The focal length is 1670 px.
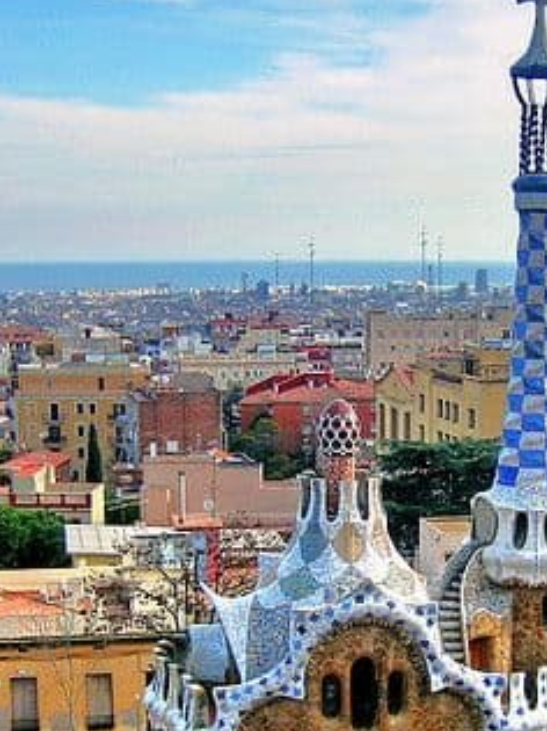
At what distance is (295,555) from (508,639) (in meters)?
3.79

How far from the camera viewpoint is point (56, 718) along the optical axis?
1405 inches

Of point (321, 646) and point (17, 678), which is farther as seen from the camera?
point (17, 678)

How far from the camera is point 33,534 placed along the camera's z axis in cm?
5578

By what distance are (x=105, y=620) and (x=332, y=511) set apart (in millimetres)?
12821

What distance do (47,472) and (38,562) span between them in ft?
72.0

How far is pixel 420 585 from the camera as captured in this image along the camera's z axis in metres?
25.3

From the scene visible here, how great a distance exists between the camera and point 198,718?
24.0 metres

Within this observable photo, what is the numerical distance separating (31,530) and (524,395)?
32.0 meters

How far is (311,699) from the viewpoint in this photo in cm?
2359

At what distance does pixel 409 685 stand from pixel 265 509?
1490 inches

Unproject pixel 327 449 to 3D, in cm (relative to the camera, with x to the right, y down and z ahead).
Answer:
(84, 129, 2577)

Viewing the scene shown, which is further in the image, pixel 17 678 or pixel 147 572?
pixel 147 572

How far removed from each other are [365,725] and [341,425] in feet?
15.5

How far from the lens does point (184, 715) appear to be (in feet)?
78.6

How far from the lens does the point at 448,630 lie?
25.9m

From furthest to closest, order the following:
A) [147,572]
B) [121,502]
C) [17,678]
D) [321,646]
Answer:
1. [121,502]
2. [147,572]
3. [17,678]
4. [321,646]

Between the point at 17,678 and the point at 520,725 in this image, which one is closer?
the point at 520,725

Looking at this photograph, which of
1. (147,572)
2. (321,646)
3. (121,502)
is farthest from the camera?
(121,502)

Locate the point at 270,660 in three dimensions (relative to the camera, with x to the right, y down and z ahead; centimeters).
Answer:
(-6, 436, 2458)

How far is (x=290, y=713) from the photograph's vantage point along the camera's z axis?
77.5 feet

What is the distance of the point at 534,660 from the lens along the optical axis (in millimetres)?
26105

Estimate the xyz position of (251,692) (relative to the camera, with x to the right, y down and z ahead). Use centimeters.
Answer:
(-32, 463, 2353)
